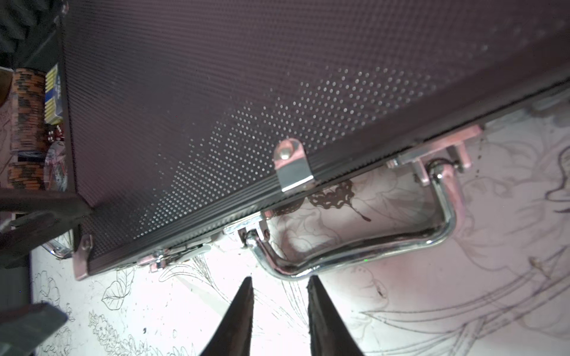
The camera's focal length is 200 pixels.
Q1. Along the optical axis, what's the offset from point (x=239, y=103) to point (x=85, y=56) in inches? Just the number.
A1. 2.4

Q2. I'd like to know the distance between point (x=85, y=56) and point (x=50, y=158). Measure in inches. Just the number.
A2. 6.8

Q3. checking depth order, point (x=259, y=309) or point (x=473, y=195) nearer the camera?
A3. point (x=473, y=195)

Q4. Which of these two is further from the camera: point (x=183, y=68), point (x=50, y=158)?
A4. point (x=50, y=158)

